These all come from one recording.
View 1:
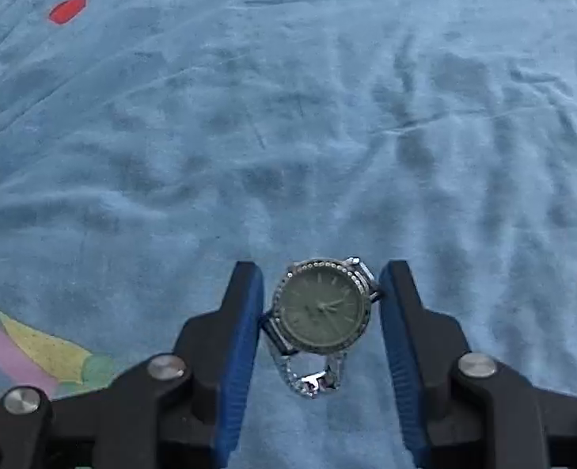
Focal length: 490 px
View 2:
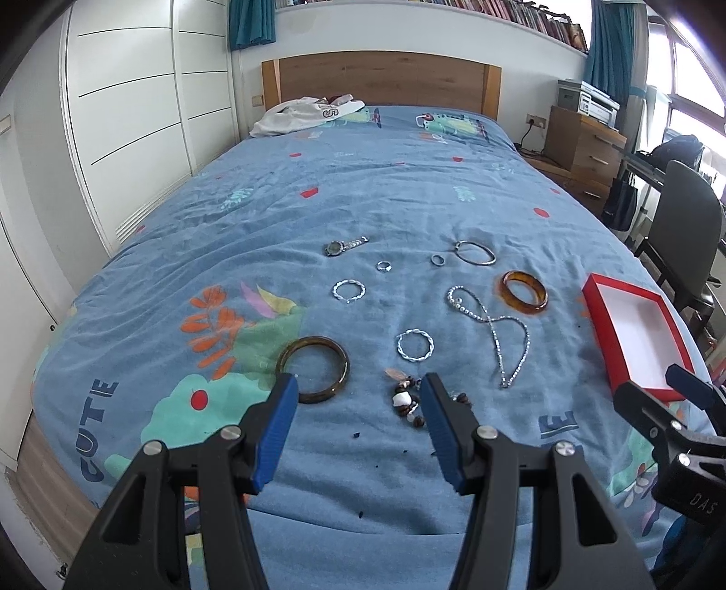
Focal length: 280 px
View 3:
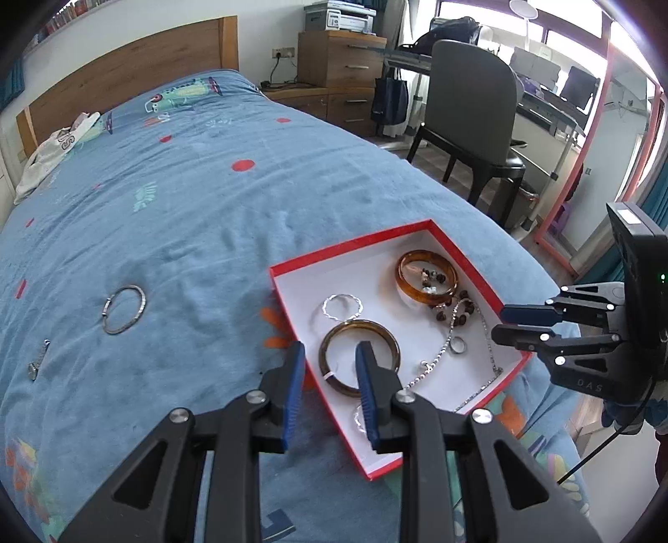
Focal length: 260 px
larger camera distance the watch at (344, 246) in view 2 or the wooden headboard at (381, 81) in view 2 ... the wooden headboard
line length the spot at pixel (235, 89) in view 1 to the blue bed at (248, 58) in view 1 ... 0.04 m
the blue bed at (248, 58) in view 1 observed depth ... 0.35 m
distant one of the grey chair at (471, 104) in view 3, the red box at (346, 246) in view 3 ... the grey chair
